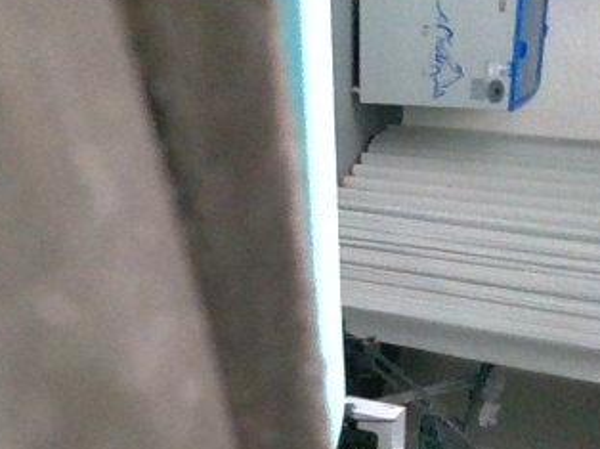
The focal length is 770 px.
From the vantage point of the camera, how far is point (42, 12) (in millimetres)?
67

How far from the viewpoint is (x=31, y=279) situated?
0.063 m

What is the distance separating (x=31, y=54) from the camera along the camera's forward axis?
2.57 inches

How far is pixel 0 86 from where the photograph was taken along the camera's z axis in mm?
62

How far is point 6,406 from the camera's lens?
6.0 centimetres
